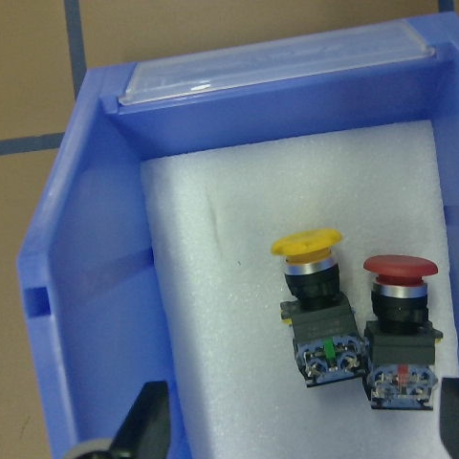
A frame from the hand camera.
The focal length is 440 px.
The foam is located 135 millimeters from the end effector's fingertips.
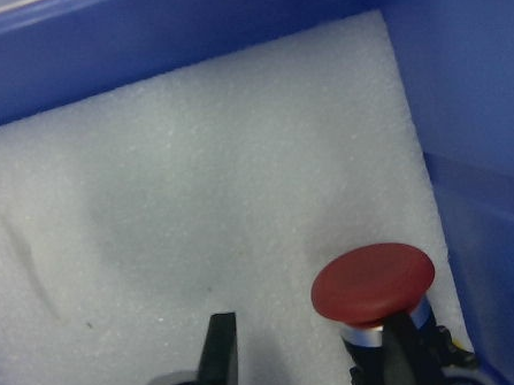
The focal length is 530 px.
The blue plastic bin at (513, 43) is located 102 millimeters from the end effector's fingertips.
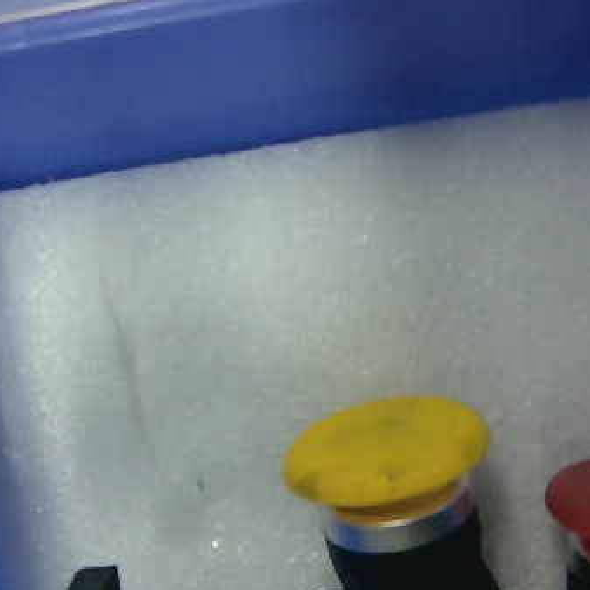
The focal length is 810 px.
The yellow button is located 31 millimeters from the end effector's fingertips.
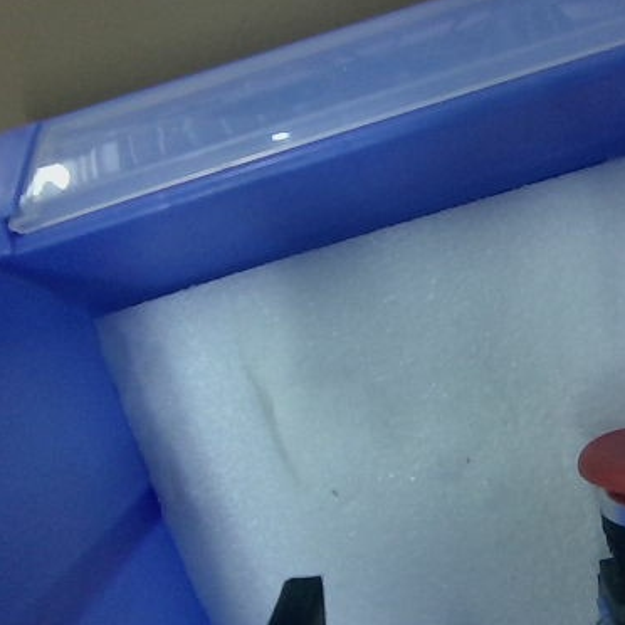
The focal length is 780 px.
The foam is located 82 millimeters from the end effector's fingertips.
